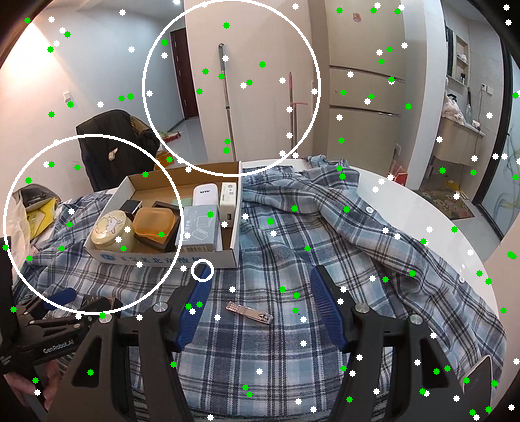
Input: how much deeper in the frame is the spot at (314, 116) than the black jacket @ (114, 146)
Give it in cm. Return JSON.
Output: {"answer_cm": 31.9}
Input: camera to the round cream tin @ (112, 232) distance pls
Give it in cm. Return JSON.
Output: {"answer_cm": 22.1}
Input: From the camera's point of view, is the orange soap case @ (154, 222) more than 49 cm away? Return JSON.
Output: {"answer": false}
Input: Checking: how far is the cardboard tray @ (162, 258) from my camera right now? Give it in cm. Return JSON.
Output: {"answer_cm": 21.5}
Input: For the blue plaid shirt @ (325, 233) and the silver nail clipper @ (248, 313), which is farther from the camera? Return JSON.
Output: {"answer": "blue plaid shirt"}
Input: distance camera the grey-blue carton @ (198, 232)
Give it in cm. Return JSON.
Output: {"answer_cm": 22.5}
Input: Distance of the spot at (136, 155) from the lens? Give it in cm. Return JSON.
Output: {"answer_cm": 122.2}
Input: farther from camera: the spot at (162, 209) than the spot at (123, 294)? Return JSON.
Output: {"answer": true}
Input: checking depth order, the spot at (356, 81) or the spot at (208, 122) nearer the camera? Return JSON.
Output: {"answer": "spot at (356, 81)"}
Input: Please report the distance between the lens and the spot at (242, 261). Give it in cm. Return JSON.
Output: {"answer_cm": 23.9}
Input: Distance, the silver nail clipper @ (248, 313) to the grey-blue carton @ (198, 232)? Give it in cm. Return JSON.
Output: {"answer_cm": 10.7}
